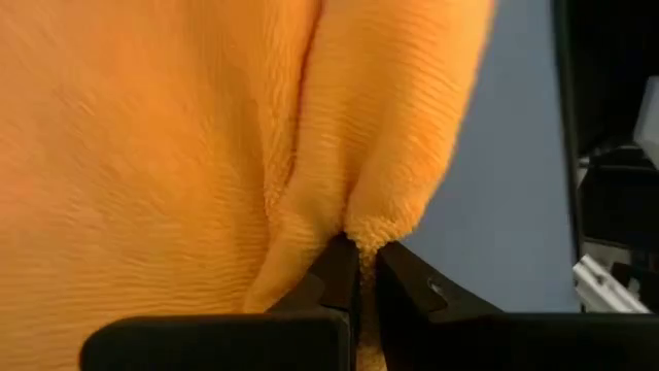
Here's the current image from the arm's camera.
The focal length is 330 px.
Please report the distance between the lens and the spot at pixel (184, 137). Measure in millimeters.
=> approx. 107 millimeters
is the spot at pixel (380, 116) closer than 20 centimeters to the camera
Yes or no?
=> yes
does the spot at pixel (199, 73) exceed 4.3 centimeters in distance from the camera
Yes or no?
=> yes
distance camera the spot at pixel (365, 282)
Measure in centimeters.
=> approx. 9.1 centimeters
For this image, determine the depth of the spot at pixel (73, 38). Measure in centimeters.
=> approx. 8.9 centimeters
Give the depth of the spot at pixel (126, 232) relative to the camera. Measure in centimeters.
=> approx. 10.1 centimeters
